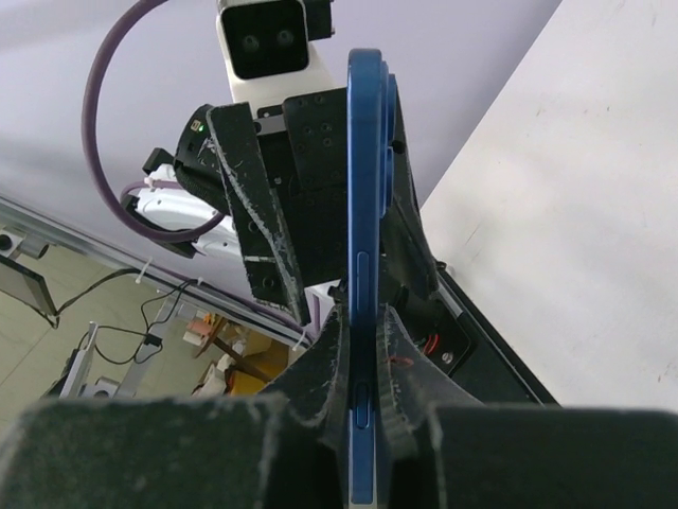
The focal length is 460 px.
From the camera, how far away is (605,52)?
552 millimetres

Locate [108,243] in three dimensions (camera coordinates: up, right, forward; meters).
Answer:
(0.019, -0.403, 0.831)

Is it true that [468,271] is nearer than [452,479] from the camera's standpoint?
No

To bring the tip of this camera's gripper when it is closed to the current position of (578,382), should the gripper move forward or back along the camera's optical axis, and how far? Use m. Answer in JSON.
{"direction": "forward", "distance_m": 0.221}

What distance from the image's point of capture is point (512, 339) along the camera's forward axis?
0.465 metres

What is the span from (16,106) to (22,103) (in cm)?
1.1

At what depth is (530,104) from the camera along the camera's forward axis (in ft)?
2.167

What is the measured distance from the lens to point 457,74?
2.543 ft

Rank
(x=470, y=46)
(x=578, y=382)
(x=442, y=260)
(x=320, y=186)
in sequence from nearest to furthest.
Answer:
1. (x=320, y=186)
2. (x=578, y=382)
3. (x=442, y=260)
4. (x=470, y=46)

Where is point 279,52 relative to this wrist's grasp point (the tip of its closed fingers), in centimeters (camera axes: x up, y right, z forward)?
(12.6, -4.1, 9.5)

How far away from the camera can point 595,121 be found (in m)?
0.506

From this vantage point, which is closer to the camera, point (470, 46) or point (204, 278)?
point (470, 46)

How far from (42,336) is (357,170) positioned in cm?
362.9

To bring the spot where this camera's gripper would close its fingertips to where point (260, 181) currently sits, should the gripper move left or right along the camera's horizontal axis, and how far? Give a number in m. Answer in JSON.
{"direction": "left", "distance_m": 0.045}

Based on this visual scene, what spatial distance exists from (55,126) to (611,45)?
2.679 ft

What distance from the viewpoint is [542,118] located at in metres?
0.613

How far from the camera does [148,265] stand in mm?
842

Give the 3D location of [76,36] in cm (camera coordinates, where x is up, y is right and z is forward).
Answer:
(32.3, -38.8, 70.6)

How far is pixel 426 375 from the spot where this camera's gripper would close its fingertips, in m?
0.063

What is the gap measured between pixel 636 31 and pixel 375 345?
2.008 ft

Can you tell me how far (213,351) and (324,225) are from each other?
3592 millimetres

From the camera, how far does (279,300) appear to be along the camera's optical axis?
9.10 inches

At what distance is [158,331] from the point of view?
84.7cm

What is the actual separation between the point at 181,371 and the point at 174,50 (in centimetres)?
314.4

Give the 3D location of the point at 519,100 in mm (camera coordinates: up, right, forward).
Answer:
(241, 283, 694)

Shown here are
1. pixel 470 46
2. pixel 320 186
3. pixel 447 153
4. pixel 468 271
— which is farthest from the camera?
pixel 447 153

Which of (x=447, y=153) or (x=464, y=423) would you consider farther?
(x=447, y=153)
